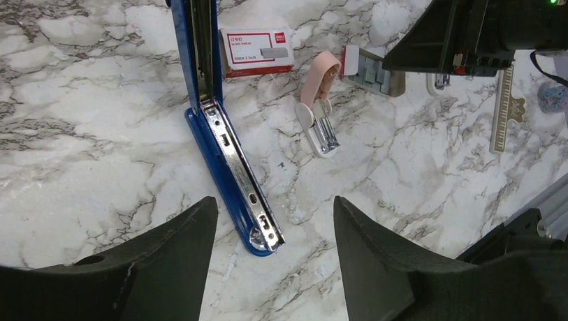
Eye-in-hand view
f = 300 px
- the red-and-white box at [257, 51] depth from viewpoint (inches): 11
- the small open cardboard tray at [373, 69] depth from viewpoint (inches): 14
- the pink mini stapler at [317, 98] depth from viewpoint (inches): 12
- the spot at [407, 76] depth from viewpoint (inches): 15
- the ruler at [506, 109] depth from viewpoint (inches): 18
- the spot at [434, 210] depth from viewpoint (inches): 16
